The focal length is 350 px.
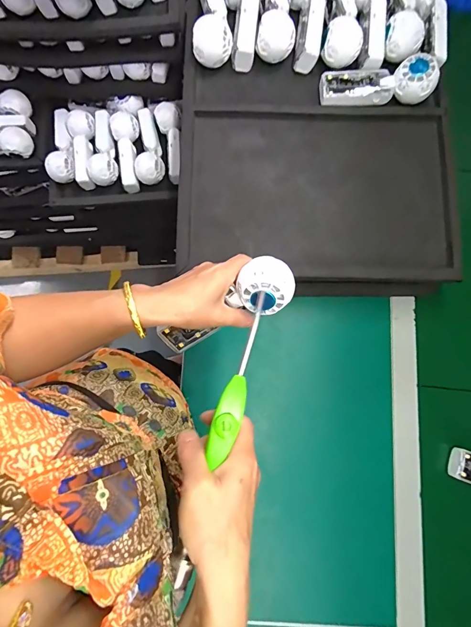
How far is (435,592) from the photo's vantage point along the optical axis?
531 millimetres

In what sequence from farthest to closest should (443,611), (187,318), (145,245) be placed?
(145,245)
(443,611)
(187,318)

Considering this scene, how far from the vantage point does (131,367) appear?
48.5 centimetres

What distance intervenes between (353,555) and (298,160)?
0.620 metres

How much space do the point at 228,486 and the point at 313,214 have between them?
16.03 inches

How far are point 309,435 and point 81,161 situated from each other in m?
0.745

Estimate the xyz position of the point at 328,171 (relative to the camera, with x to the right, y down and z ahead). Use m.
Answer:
(0.144, -0.219, 0.533)

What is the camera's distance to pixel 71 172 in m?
0.773

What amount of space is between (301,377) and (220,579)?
37.6cm

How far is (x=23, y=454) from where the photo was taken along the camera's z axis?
6.31 inches

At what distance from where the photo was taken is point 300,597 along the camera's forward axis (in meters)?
0.528

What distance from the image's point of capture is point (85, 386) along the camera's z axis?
410mm

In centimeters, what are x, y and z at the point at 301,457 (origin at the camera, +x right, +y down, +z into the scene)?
(10.7, 23.5, 56.2)

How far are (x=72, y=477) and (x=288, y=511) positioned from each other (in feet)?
1.532

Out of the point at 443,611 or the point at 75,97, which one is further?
the point at 75,97

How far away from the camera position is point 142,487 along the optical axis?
0.686 feet

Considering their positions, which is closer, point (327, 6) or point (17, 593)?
point (17, 593)

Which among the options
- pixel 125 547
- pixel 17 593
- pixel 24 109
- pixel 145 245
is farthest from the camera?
pixel 145 245

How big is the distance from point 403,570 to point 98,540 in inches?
21.39

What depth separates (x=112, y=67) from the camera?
0.746m

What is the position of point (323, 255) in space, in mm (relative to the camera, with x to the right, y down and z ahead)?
(131, -87, 516)

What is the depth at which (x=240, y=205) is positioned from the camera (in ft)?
1.754

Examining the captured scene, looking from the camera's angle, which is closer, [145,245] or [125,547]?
[125,547]
